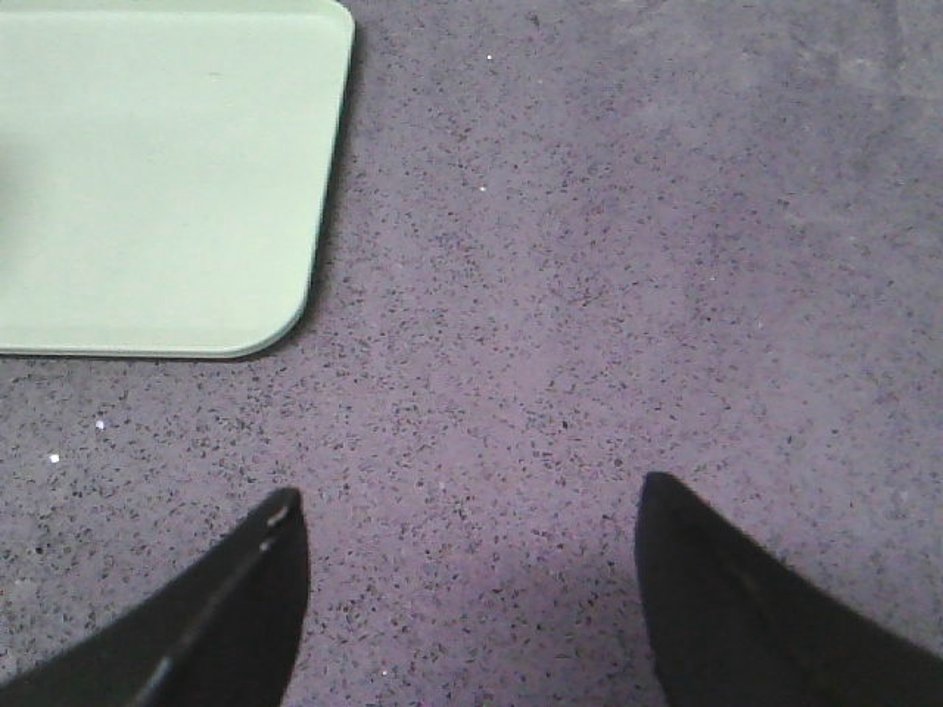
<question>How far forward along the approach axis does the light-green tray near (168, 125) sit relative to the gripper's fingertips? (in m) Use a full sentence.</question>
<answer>Along where the gripper points, the separation between its tips and the light-green tray near (168, 125) is 0.329 m.</answer>
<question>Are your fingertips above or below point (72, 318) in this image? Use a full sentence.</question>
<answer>In the image, the fingertips are below point (72, 318).</answer>
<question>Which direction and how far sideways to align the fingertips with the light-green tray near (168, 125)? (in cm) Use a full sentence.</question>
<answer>The horizontal offset in the image from the tool tip to the light-green tray near (168, 125) is 17.4 cm to the left.</answer>
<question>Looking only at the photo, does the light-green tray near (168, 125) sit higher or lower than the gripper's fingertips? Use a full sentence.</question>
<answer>The light-green tray near (168, 125) is higher in the photo.</answer>
